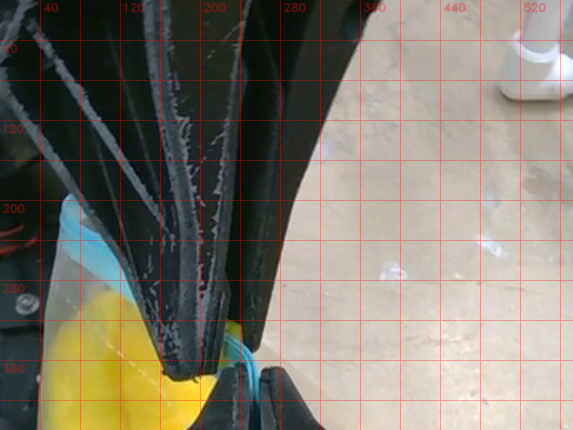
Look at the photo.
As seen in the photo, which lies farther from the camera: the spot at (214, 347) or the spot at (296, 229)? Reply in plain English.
Given the spot at (214, 347) and the spot at (296, 229), the farther one from the lens is the spot at (296, 229).
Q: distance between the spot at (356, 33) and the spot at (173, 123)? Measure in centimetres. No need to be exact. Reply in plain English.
The vector from the spot at (356, 33) to the spot at (173, 123) has a length of 4 centimeters.
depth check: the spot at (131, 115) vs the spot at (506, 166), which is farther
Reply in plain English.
Checking the spot at (131, 115) against the spot at (506, 166), the farther from the camera turns out to be the spot at (506, 166).
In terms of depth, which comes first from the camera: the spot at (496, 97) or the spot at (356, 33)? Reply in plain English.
Checking the spot at (496, 97) against the spot at (356, 33), the one with less depth is the spot at (356, 33).
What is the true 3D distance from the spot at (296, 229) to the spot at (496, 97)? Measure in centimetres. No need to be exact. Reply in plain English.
The distance separating the spot at (296, 229) and the spot at (496, 97) is roughly 20 centimeters.
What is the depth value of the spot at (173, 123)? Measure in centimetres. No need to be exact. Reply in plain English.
In camera coordinates, the spot at (173, 123) has a depth of 12 centimeters.
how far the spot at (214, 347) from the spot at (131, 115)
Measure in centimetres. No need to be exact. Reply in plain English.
The spot at (131, 115) lies at a distance from the spot at (214, 347) of about 5 centimeters.
